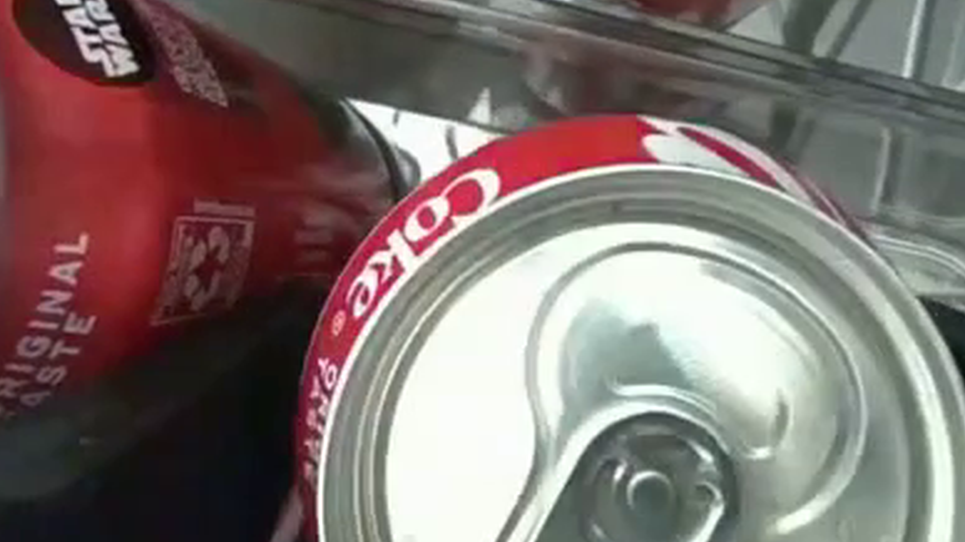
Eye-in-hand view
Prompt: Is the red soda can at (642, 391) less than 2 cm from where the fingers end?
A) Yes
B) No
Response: B

